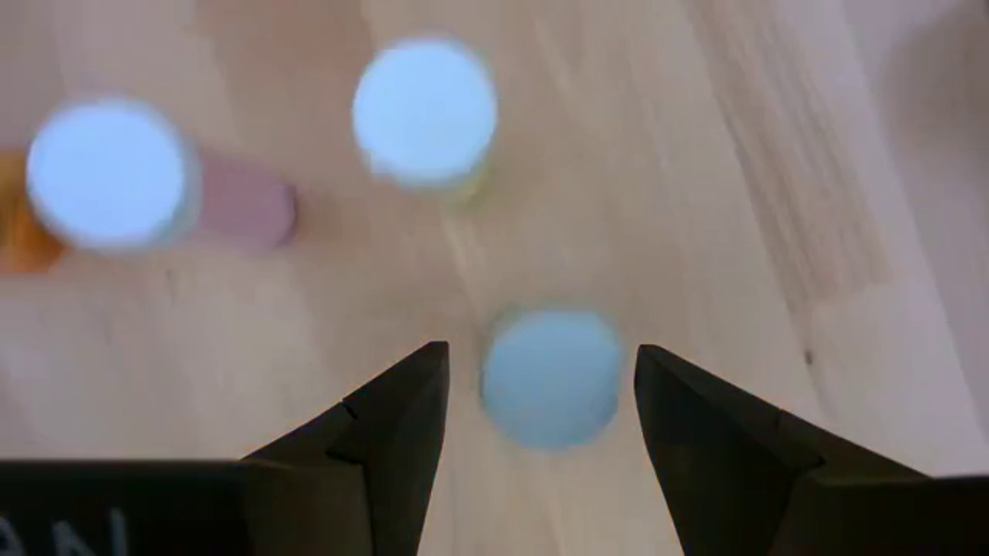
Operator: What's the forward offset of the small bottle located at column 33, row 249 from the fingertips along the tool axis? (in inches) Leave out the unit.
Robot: 1.8
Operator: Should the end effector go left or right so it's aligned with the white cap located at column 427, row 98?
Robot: left
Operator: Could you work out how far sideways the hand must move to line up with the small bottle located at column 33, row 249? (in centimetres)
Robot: 14.9 to the left
